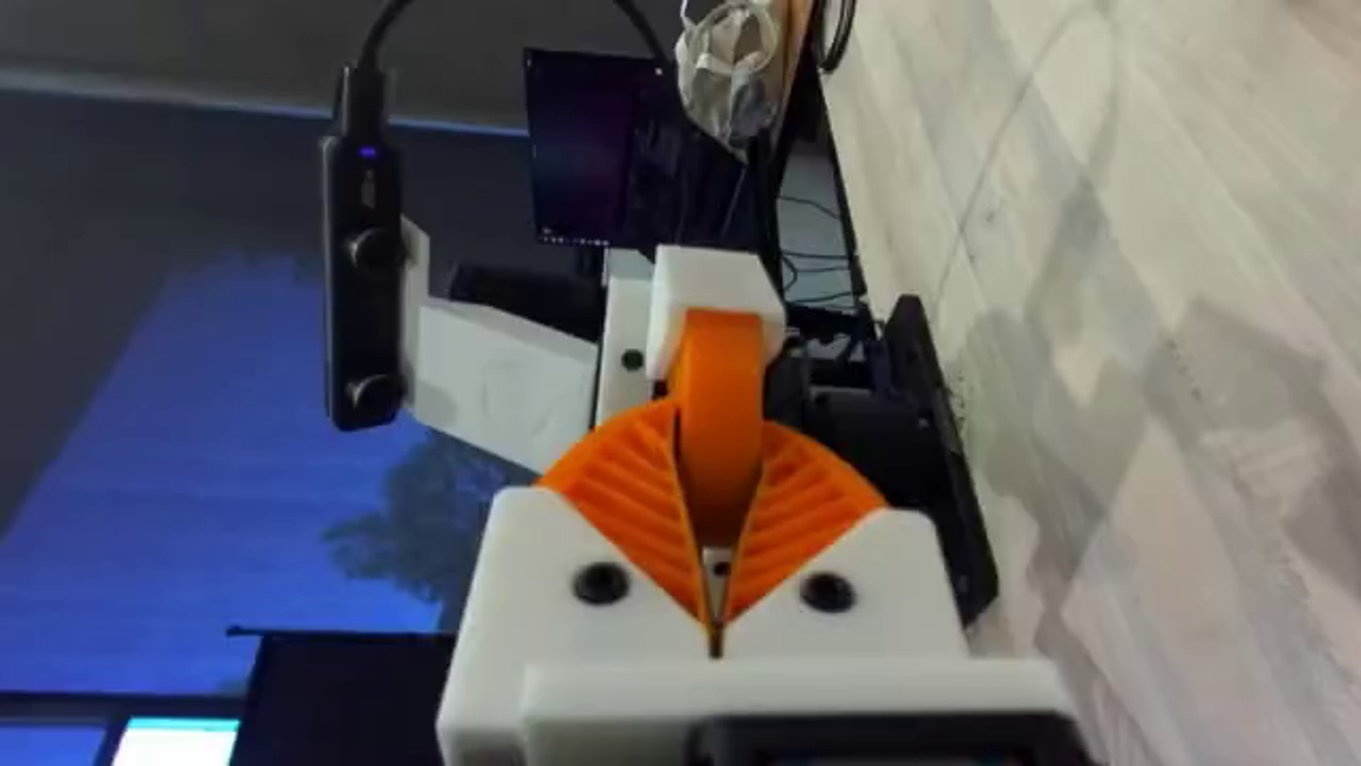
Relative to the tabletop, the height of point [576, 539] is 195 millimetres.
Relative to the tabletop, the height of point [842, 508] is 151 millimetres.
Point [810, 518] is 156 millimetres above the tabletop.
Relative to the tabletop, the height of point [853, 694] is 163 millimetres.
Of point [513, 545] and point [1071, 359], point [1071, 359] is lower.
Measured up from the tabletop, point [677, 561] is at 179 millimetres.
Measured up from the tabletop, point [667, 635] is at 182 millimetres.
